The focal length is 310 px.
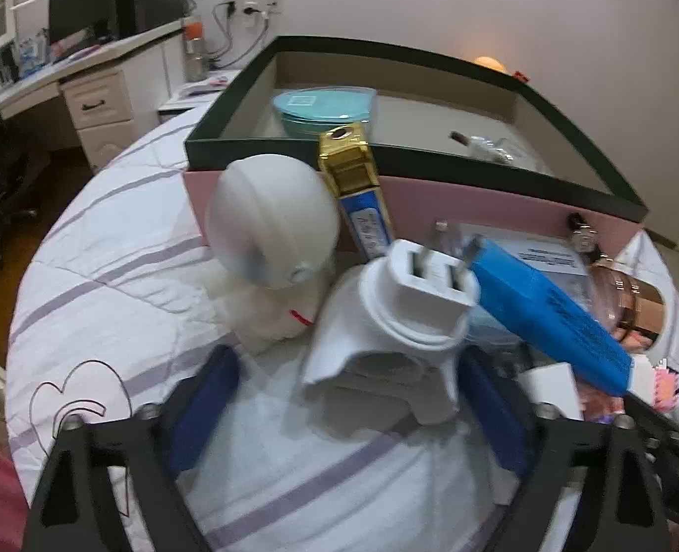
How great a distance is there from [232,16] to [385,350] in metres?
1.367

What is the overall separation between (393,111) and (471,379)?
24.3 cm

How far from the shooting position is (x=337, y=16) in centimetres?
85.7

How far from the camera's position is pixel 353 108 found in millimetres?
176

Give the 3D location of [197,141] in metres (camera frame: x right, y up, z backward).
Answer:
(-0.057, 0.053, -0.103)

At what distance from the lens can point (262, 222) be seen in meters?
0.083

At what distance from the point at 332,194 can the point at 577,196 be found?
0.129 metres

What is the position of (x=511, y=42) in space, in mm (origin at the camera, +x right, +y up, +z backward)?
(712, 959, -832)

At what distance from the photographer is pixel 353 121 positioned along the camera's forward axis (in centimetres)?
16.6

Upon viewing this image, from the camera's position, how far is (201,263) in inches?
5.37

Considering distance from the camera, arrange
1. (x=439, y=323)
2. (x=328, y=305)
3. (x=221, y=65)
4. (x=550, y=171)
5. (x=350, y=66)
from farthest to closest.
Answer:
(x=221, y=65)
(x=350, y=66)
(x=550, y=171)
(x=328, y=305)
(x=439, y=323)

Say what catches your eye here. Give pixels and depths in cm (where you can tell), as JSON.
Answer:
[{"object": "blue highlighter", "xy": [550, 314], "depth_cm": 8.7}, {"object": "teal bowl", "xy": [322, 105], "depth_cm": 17.2}, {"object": "white two-prong plug adapter", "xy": [416, 295], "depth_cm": 7.9}, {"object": "monitor", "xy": [85, 12]}, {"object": "gold-and-blue carton", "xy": [352, 175], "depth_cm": 9.2}]

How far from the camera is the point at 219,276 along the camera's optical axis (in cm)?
10.7

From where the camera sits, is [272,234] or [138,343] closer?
[272,234]

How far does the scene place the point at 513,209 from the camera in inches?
4.89

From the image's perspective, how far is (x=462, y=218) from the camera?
13.1cm

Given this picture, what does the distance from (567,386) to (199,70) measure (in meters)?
1.365

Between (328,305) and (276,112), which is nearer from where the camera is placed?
(328,305)
